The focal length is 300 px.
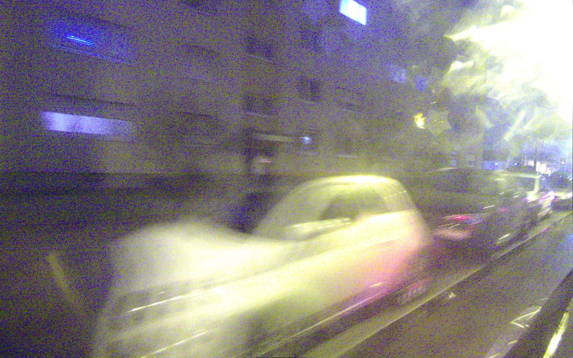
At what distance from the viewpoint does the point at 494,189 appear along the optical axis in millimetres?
6011

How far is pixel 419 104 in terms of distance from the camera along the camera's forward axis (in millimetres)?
23226

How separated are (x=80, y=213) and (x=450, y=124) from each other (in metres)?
28.3

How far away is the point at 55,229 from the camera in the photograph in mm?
5583

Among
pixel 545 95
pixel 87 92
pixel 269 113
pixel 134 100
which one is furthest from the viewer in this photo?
pixel 545 95

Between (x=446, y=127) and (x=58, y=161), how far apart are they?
1091 inches

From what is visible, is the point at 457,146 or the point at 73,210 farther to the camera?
the point at 457,146

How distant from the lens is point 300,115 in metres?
16.1

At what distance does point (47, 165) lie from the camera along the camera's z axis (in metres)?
9.79

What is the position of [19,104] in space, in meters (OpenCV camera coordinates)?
(-8.26, -2.15, 9.31)

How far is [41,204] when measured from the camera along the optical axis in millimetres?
6945

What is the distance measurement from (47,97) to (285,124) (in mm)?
9747

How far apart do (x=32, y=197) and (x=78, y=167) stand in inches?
105

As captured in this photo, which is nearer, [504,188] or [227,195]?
[227,195]

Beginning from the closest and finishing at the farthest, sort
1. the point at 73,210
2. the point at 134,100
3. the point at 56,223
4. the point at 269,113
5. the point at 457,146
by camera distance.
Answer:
the point at 56,223 → the point at 73,210 → the point at 134,100 → the point at 269,113 → the point at 457,146

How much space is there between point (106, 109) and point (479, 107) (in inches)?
1311

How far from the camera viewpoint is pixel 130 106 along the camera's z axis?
36.9ft

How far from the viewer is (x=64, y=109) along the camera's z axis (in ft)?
33.2

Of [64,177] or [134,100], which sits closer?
[64,177]

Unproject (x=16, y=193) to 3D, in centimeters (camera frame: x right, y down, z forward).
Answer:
(-762, 49, 850)

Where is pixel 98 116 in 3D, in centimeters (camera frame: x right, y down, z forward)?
(-681, -212, 1096)

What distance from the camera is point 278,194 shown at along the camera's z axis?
2.99m

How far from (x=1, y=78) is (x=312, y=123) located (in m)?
12.7
